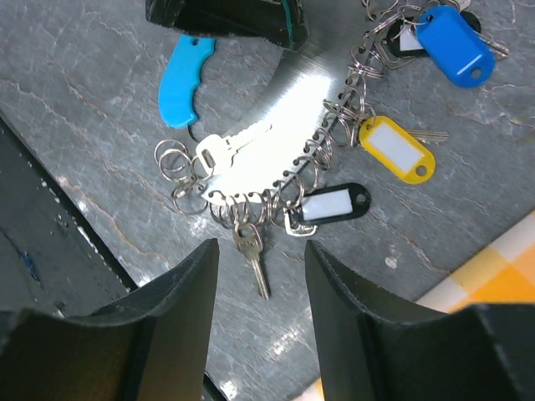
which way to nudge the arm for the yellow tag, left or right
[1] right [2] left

[1] right

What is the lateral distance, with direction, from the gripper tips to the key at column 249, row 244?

left by 1 centimetre

